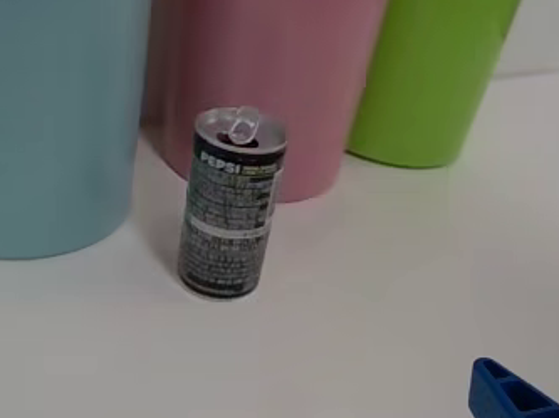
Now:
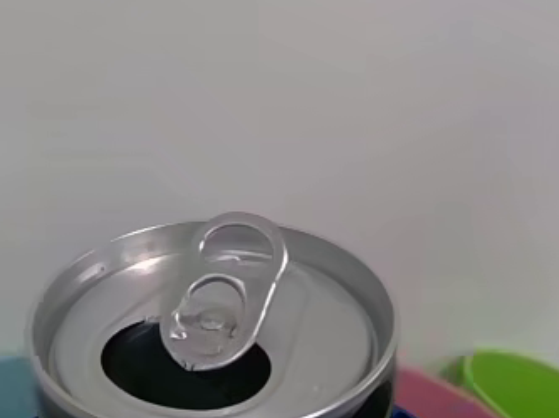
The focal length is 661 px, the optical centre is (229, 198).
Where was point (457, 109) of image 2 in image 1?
out of view
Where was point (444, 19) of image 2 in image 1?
out of view
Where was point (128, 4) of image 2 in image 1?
out of view
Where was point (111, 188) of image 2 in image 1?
out of view
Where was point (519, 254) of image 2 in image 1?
out of view
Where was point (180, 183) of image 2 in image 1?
out of view
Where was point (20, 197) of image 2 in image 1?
out of view
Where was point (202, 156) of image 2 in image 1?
out of view
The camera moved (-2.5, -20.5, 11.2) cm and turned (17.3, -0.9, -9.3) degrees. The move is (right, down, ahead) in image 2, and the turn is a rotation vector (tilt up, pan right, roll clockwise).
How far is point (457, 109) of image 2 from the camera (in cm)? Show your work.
Match in image 1: out of view, so can't triangulate
Depth by eye ≈ 41.0 cm
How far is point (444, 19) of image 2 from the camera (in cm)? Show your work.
Match in image 1: out of view, so can't triangulate
Depth by eye ≈ 38.4 cm
